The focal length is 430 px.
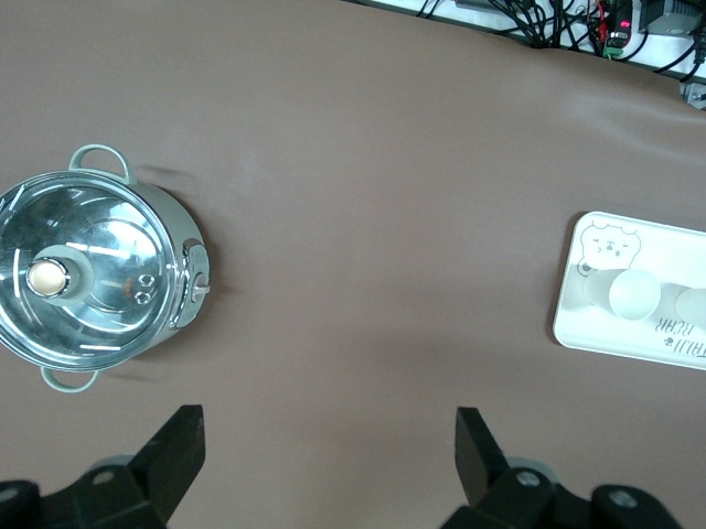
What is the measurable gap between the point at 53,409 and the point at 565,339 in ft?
2.657

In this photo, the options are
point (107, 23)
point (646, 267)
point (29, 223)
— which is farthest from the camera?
point (646, 267)

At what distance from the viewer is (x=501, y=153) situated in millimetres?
662

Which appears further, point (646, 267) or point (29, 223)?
point (646, 267)

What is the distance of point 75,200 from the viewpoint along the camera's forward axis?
540mm

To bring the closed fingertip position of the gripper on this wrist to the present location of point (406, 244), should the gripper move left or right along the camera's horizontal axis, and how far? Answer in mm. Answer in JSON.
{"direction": "right", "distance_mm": 88}

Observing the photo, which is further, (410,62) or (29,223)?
(410,62)

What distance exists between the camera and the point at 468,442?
0.131 meters

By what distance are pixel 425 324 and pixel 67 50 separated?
26.19 inches

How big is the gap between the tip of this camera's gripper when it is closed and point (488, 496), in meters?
0.077

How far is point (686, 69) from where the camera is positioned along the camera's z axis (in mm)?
672

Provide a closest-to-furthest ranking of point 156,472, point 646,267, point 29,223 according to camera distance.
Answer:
point 156,472, point 29,223, point 646,267

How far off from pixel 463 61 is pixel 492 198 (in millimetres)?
214

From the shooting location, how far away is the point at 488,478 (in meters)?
0.113

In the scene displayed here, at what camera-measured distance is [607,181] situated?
0.676 meters

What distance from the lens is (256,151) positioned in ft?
2.098

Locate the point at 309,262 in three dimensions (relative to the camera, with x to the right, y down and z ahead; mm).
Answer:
(-72, -10, 658)

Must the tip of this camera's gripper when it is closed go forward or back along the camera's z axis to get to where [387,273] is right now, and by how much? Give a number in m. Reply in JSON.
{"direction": "forward", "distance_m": 0.503}

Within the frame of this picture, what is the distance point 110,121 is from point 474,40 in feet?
1.828

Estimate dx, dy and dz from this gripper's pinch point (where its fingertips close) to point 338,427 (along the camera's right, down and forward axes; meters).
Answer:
(-0.019, 0.190, 0.518)

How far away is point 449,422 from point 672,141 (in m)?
0.576

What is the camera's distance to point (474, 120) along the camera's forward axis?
0.656 metres

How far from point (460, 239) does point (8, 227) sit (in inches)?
23.79

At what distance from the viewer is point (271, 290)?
0.658 meters

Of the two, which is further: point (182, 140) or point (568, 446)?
point (568, 446)

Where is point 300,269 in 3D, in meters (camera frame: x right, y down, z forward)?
(-0.086, 0.000, 0.658)

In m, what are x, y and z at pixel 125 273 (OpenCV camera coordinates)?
(-0.318, 0.006, 0.584)
